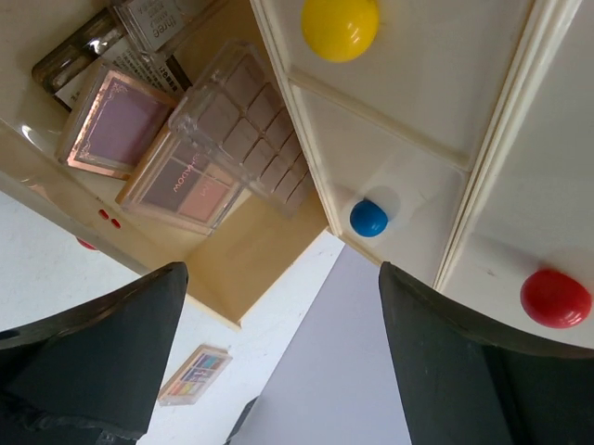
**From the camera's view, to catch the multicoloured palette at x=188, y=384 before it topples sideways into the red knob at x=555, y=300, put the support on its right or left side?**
right

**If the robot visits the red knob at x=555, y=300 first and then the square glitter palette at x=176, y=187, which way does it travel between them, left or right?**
left

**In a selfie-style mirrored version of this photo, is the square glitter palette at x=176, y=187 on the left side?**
no

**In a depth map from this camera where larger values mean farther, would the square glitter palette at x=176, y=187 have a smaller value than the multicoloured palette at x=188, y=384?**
yes

